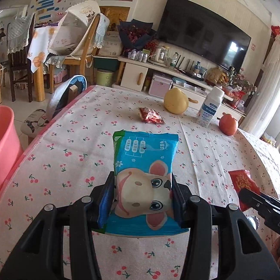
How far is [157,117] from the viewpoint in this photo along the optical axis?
0.326 metres

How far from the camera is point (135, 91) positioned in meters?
1.408

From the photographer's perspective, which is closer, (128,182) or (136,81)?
(128,182)

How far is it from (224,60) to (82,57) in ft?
5.590

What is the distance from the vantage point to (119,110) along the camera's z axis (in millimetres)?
336

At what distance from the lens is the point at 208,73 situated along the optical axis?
1410 millimetres

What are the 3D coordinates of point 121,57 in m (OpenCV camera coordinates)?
(-0.202, -0.885, 1.200)

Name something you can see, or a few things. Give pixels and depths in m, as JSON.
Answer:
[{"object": "small red wrapper", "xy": [150, 112], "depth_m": 0.311}, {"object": "cartoon animal", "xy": [142, 196], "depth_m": 0.091}, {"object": "TV cabinet", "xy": [164, 71], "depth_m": 1.249}]

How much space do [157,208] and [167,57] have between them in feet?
5.482

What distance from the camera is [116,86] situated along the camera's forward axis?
4.587ft

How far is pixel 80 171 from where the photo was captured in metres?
0.179

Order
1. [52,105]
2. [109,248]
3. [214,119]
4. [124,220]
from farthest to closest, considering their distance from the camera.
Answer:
[214,119] → [52,105] → [109,248] → [124,220]

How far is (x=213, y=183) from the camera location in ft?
0.736

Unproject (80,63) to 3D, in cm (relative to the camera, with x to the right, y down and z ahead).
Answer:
(-58.5, -74.7, 104.4)

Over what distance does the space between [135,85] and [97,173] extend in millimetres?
1352

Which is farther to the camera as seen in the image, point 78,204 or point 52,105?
point 52,105

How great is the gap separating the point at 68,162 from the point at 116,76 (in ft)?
4.826

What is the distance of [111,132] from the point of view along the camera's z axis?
0.869 ft
